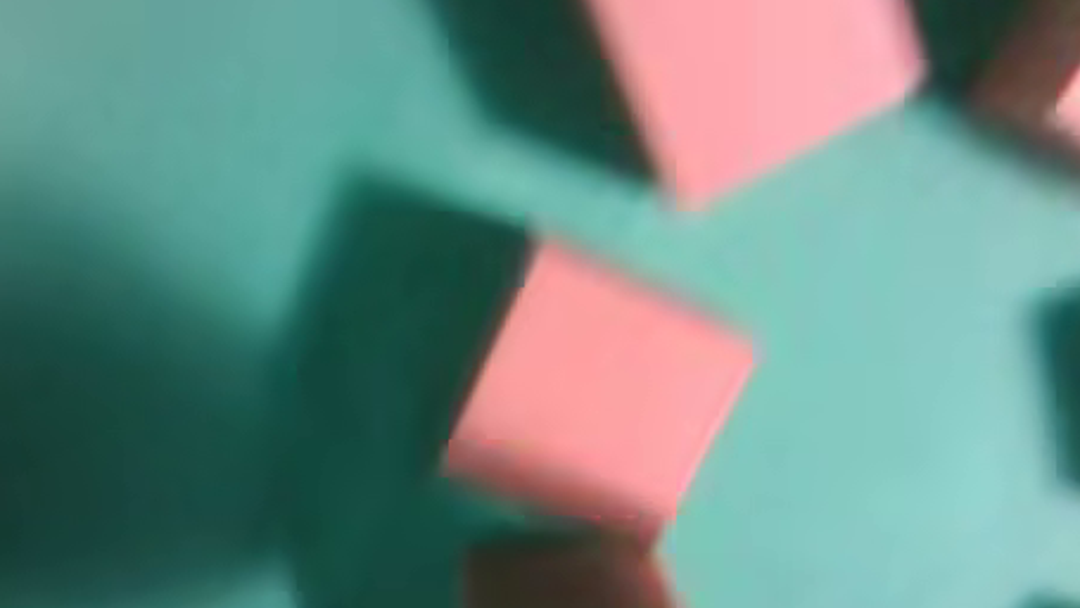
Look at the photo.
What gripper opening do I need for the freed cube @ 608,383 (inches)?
Roughly 1.1 inches.
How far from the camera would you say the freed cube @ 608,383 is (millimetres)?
Roughly 137 millimetres.
